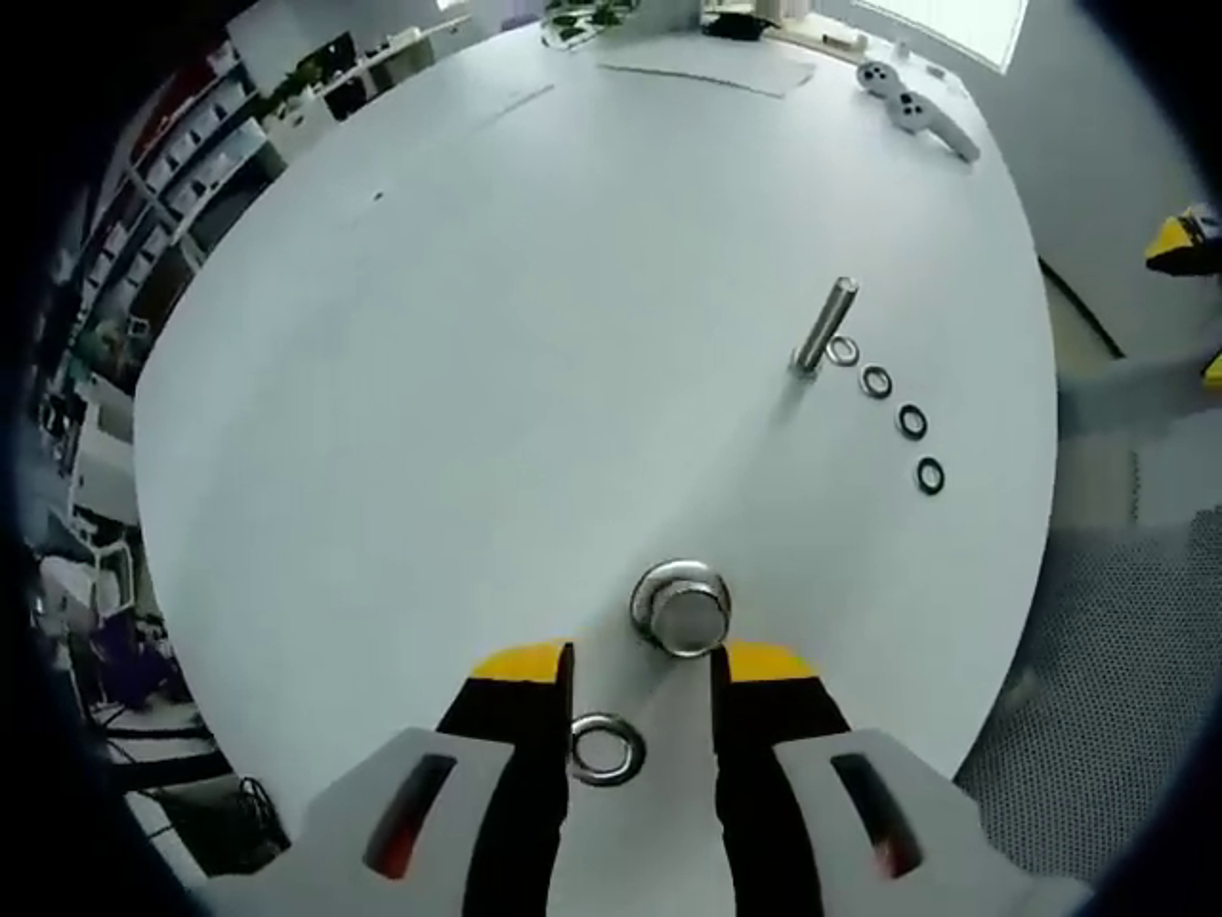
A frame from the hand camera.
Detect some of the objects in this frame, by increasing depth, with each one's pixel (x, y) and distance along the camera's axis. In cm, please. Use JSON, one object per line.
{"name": "silver metal cylinder", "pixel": [682, 608], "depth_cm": 9.2}
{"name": "silver metal ring", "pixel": [634, 757], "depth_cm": 13.7}
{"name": "silver metal ring", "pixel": [930, 476], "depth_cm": 16.2}
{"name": "silver metal ring", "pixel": [909, 419], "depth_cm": 17.1}
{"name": "silver metal cylinder", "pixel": [806, 360], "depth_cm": 17.2}
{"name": "silver metal ring", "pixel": [875, 381], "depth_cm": 17.8}
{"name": "silver metal ring", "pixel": [841, 350], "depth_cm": 18.5}

